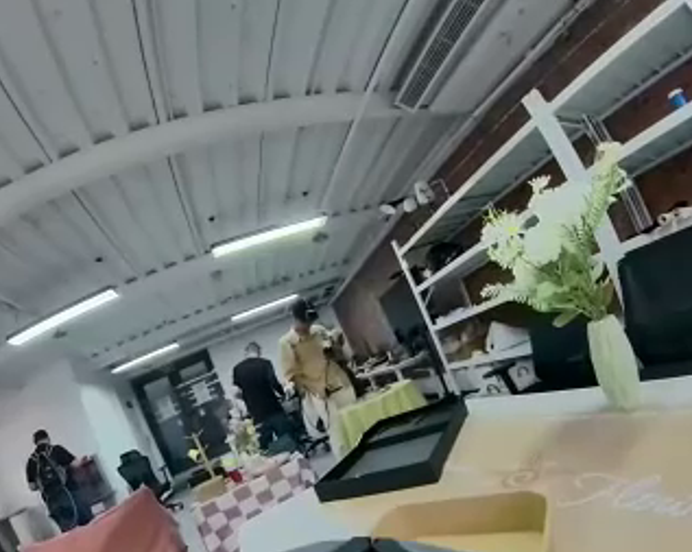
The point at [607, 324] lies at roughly 0.3 m from the camera.
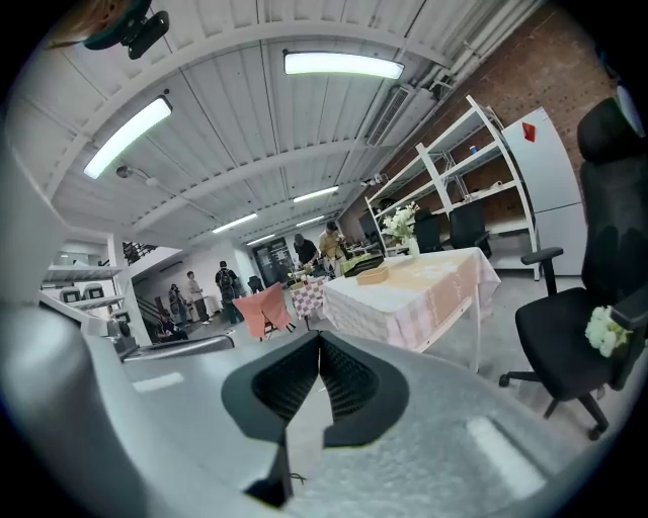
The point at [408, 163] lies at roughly 2.6 m from the camera.
